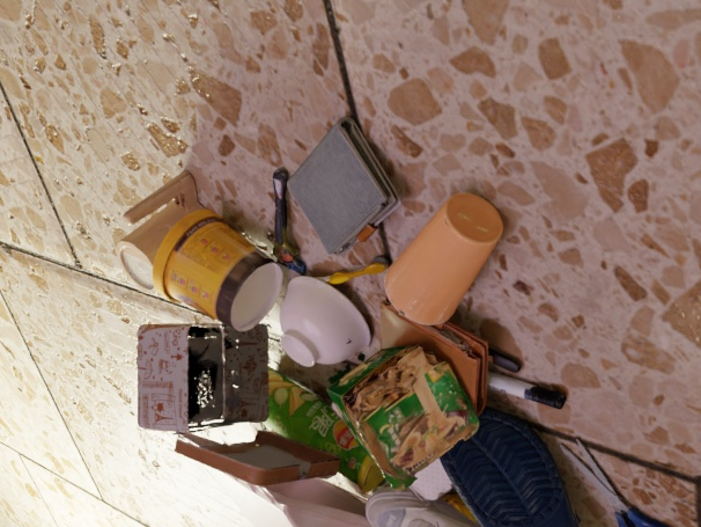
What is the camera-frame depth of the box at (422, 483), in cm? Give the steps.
Edge pixels: (330, 408), (444, 468)
Real size across the view ≈ 14.8 cm
Size in the image = √((444 − 330)² + (468 − 408)²) = 129 px
Focal length ≈ 1060 px
Distance from the camera = focal length × real size ÷ size in the image = 1060 × 14.8 ÷ 129 = 121.6 cm
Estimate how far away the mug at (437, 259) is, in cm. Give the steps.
Edge pixels: (494, 206), (401, 315)
Real size across the view ≈ 13.5 cm
Size in the image = √((494 − 401)² + (315 − 206)²) = 143 px
Distance from the camera = focal length × real size ÷ size in the image = 1060 × 13.5 ÷ 143 = 100.1 cm
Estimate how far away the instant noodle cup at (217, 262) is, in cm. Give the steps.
Edge pixels: (162, 240), (274, 304)
Real size across the view ≈ 15.1 cm
Size in the image = √((274 − 162)² + (304 − 240)²) = 129 px
Distance from the camera = focal length × real size ÷ size in the image = 1060 × 15.1 ÷ 129 = 124.1 cm
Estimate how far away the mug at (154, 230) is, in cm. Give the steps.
Edge pixels: (188, 171), (126, 272)
Real size across the view ≈ 14.4 cm
Size in the image = √((188 − 126)² + (272 − 171)²) = 119 px
Distance from the camera = focal length × real size ÷ size in the image = 1060 × 14.4 ÷ 119 = 128.3 cm
